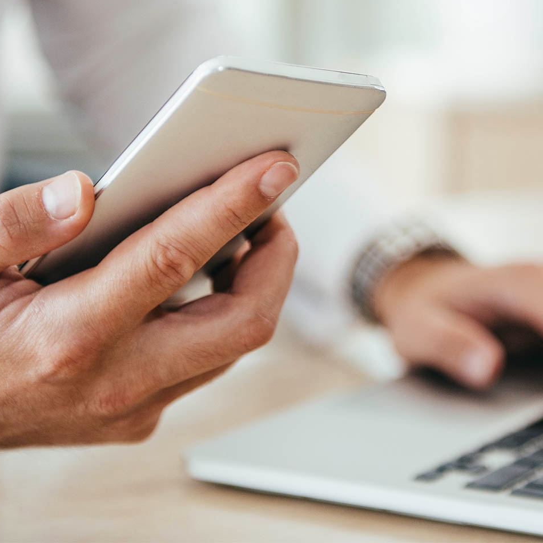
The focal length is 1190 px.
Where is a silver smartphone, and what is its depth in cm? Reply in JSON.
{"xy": [215, 144], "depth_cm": 37.8}
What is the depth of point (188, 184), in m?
0.397
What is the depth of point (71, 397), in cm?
42.4
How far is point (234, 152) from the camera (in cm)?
38.7
